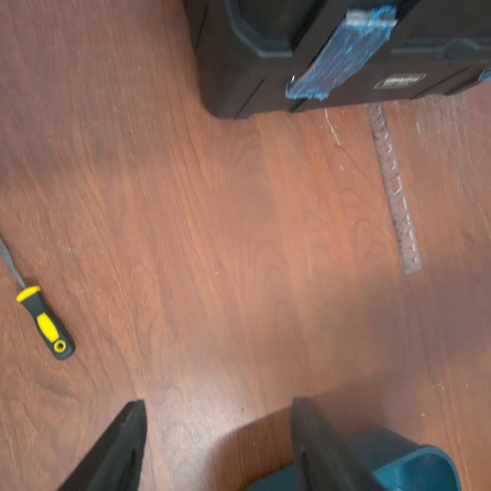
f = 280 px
**Question:** Would the yellow-handled screwdriver seen at column 53, row 333 sit on the right once the photo is rotated through 180 degrees?
**Answer:** Yes.

**Question:** If this photo were mirrored left-to-right, would the yellow-handled screwdriver seen at column 53, row 333 appear on the right or left of the ruler seen at column 378, row 123?
**Answer:** Right.

**Question:** If you convert top-origin pixel y to y-up coordinates using y' = height - y, which has the smaller y', the yellow-handled screwdriver seen at column 53, row 333 or the ruler seen at column 378, row 123?
**Answer:** The yellow-handled screwdriver.

**Question:** Which side, right or left, should the arm veer to deliberately nudge the ruler seen at column 378, row 123?
**Answer:** Right.

